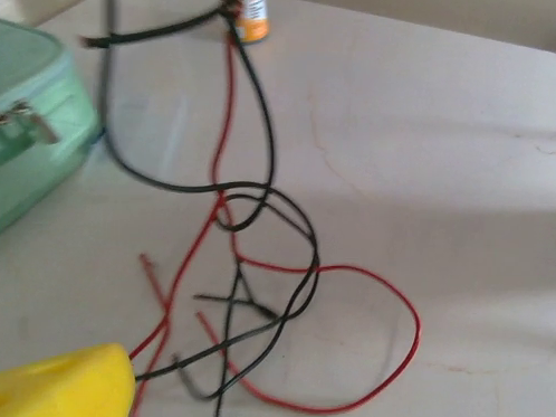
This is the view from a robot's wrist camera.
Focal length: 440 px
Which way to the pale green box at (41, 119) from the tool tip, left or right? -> It's left for the pale green box at (41, 119).
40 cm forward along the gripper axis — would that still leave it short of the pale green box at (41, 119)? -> No.
